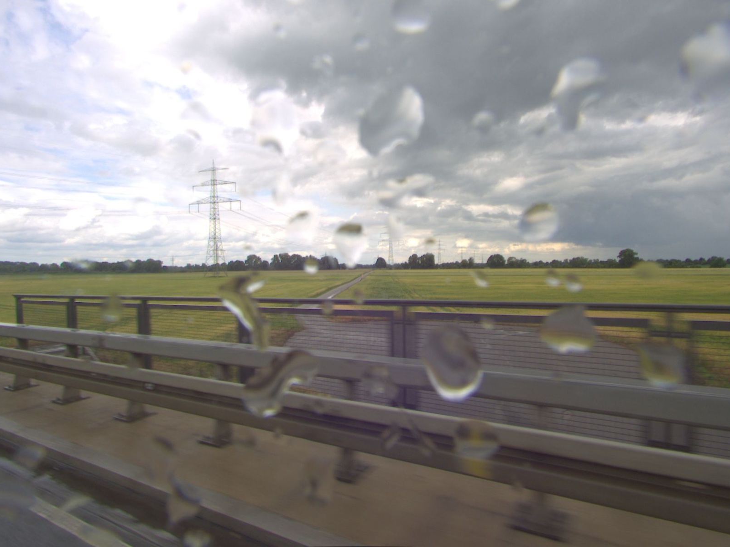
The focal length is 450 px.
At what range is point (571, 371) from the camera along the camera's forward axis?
2527 centimetres

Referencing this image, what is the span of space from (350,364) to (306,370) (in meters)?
3.01

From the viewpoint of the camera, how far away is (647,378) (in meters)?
23.4

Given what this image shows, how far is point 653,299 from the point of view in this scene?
213 feet

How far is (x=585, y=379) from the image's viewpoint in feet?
77.1

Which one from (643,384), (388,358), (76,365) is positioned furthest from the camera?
(388,358)

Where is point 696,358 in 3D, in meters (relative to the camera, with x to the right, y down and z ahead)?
(2.14, 0.53, 2.94)

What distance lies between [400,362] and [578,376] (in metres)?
9.94

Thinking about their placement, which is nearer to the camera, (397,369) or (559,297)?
(397,369)

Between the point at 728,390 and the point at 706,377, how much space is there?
7.35ft

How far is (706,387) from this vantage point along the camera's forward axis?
21087 millimetres

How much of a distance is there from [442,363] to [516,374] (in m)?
4.51

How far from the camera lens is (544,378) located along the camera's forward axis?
956 inches

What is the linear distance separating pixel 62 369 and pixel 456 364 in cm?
2491

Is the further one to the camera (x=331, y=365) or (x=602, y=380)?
(x=331, y=365)

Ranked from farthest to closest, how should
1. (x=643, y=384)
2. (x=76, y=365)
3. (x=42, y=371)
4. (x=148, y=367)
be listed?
(x=643, y=384)
(x=148, y=367)
(x=42, y=371)
(x=76, y=365)

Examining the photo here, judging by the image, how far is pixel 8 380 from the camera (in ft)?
20.5

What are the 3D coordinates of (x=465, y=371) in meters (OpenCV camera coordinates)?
(5.78, 5.44, 25.83)

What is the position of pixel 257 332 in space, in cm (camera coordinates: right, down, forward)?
(-122, 63, 503)

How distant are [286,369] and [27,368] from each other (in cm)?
2024

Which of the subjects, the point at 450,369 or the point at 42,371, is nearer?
the point at 42,371

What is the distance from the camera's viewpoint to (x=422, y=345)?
13.0 feet

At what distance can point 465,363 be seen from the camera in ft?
91.9
